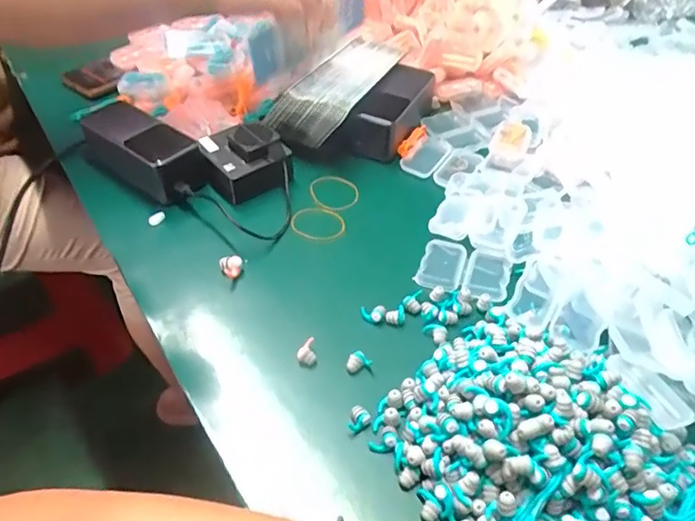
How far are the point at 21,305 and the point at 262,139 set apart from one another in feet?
4.10

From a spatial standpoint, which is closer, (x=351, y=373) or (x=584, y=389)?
(x=584, y=389)

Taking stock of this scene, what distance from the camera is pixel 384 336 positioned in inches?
16.64

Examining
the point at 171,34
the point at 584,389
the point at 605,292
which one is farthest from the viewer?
the point at 171,34

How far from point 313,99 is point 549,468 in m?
0.40

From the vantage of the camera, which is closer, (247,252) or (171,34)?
(247,252)

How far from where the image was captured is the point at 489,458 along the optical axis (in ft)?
1.04

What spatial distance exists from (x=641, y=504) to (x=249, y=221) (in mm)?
366

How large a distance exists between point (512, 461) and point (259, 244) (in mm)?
279

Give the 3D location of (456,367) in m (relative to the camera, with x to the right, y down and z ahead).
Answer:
(0.075, 0.073, 0.371)

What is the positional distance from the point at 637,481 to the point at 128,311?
89.2 centimetres

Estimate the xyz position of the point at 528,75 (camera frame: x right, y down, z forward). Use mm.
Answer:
(220, -225, 663)

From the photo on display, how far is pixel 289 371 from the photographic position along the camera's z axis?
0.40 metres

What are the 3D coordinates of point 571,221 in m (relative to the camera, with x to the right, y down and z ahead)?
(0.191, -0.033, 0.465)

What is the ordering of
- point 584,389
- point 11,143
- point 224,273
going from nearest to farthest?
1. point 584,389
2. point 224,273
3. point 11,143

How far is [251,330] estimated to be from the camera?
424 mm

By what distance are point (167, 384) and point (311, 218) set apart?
2.591 ft

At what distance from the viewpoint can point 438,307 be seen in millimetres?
434

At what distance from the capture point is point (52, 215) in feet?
2.73

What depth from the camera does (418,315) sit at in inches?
16.98

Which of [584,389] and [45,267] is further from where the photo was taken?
[45,267]

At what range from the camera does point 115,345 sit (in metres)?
1.59

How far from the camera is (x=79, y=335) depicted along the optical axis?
5.059ft
